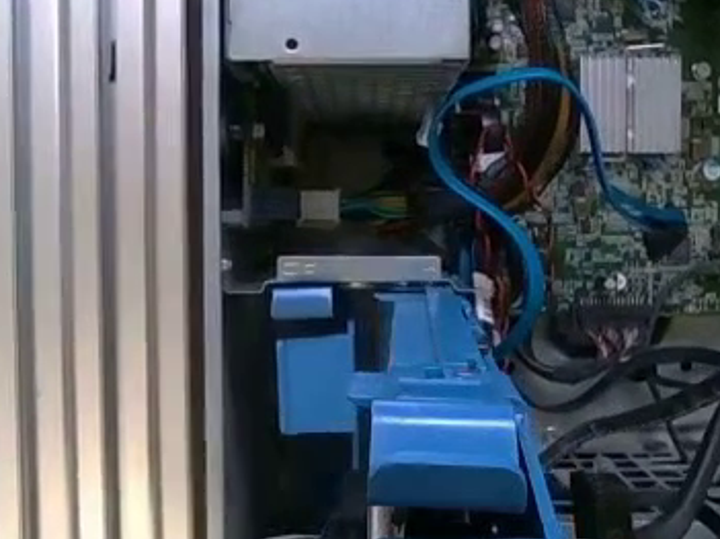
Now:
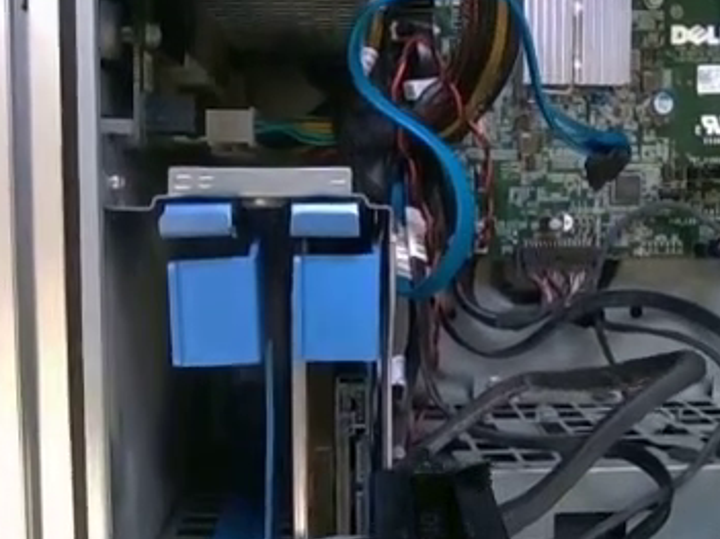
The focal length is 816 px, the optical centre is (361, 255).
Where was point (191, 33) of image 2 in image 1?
[287, 126]
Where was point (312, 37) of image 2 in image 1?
[385, 115]
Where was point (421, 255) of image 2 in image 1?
[488, 318]
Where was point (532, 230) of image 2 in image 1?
[587, 289]
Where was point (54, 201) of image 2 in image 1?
[138, 261]
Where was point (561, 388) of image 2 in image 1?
[615, 438]
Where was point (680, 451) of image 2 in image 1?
out of view
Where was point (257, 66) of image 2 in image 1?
[330, 138]
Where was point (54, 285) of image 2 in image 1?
[138, 339]
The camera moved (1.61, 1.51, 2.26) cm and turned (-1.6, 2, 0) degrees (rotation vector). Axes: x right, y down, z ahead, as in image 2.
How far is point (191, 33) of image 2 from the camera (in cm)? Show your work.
In image 1: (287, 126)
Lens distortion: small
Corrected for the turn = (287, 126) rotated by (1.6, -2, 0) degrees = (258, 102)
Parallax in y = 102 − 33 = 69 px
Pixels from centre = 102 − 255 = -153 px
Depth = (focal length × move down − pixels from centre × move ahead) ÷ parallax = (816 × 1.51 − (-153) × 2.26) ÷ 69 = (1232.16 − (-345.78)) ÷ 69 = 1577.94 ÷ 69 = 22.9 cm
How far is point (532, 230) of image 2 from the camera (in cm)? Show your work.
In image 1: (587, 289)
Lens distortion: small
Corrected for the turn = (587, 289) rotated by (1.6, -2, 0) degrees = (556, 266)
Parallax in y = 266 − 230 = 36 px
Pixels from centre = 266 − 255 = 11 px
Depth = (focal length × move down − pixels from centre × move ahead) ÷ parallax = (816 × 1.51 − 11 × 2.26) ÷ 36 = (1232.16 − 24.86) ÷ 36 = 1207.3 ÷ 36 = 33.5 cm
